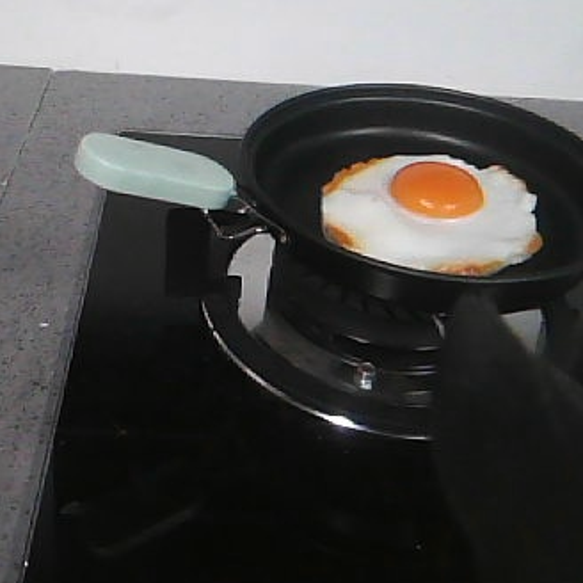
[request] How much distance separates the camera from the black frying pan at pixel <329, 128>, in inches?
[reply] That's 17.9 inches.
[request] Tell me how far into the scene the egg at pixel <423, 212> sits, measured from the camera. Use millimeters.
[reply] Looks like 378 millimeters.
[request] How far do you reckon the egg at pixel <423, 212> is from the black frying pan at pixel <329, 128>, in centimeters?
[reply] approx 9.1 centimeters
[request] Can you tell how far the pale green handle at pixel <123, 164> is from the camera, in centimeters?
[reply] That's 32.0 centimeters.
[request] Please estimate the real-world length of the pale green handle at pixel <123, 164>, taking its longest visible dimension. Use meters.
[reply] It's 0.064 meters long.
